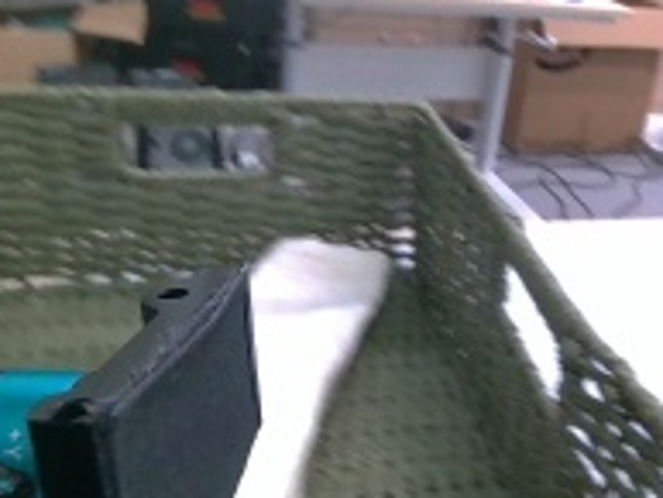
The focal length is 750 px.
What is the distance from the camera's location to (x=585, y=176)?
244.9 cm

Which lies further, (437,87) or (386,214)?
(437,87)

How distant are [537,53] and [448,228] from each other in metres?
2.209

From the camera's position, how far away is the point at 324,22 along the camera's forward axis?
2532mm

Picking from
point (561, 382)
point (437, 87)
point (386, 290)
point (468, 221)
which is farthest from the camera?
point (437, 87)

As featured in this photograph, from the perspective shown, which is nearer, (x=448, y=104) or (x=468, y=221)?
(x=468, y=221)

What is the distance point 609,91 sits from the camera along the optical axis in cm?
252.1

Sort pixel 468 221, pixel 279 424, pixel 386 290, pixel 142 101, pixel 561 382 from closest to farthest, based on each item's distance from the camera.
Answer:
pixel 561 382, pixel 279 424, pixel 468 221, pixel 142 101, pixel 386 290

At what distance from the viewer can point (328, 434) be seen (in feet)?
1.152

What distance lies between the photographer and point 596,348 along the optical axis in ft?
0.741

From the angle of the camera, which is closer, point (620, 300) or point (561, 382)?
point (561, 382)

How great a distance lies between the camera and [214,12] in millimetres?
2737

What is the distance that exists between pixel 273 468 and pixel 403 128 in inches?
8.62

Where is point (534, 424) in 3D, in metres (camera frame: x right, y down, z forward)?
(0.081, 0.070, 0.286)

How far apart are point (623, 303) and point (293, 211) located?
0.742 feet

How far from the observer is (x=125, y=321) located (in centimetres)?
43.2

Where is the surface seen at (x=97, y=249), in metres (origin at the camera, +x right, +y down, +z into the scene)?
(-0.129, 0.001, 0.452)

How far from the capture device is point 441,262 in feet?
1.347

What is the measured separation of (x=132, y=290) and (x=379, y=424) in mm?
180

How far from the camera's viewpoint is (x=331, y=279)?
431mm

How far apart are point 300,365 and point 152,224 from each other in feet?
0.460

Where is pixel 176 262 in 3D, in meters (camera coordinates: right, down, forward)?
(-0.089, 0.009, 0.464)

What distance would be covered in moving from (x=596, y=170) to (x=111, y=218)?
92.08 inches
